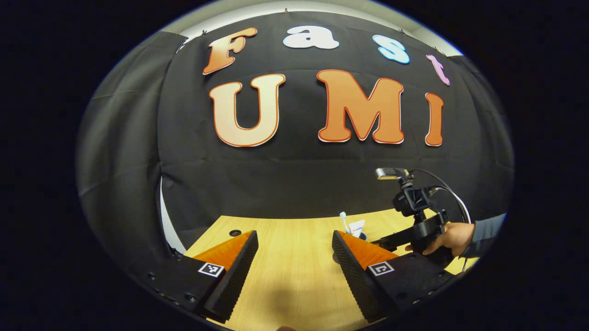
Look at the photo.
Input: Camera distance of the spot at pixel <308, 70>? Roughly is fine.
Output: roughly 0.45 metres
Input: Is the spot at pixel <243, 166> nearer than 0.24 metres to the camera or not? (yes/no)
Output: no
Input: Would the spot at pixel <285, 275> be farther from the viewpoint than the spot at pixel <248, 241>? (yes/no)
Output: yes
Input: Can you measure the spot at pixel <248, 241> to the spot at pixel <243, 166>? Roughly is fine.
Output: roughly 0.51 metres
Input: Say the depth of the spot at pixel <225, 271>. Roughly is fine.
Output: roughly 0.07 metres
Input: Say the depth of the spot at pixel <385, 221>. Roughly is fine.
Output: roughly 0.57 metres
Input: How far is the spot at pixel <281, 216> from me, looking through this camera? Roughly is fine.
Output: roughly 0.67 metres
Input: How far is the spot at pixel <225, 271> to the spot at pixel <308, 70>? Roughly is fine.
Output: roughly 0.65 metres
